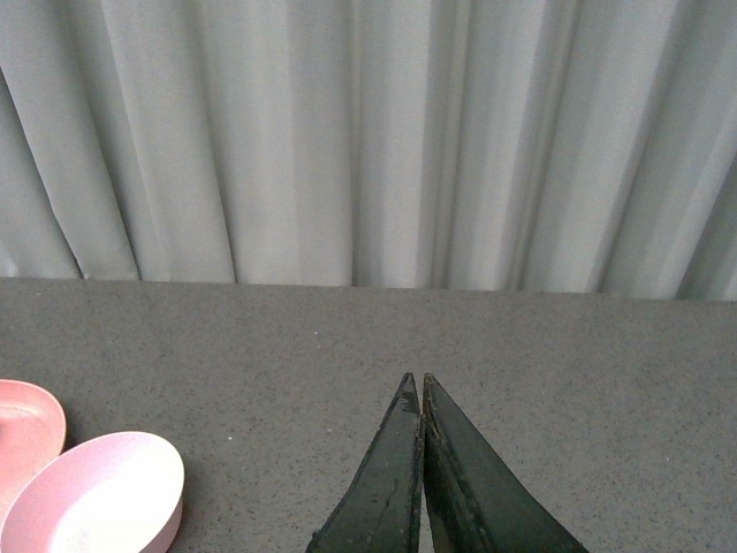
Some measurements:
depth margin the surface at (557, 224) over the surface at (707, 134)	0.11 metres
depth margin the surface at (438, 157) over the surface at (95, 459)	0.23 metres
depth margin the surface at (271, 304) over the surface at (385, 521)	0.57 metres
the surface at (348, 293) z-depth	0.66 metres
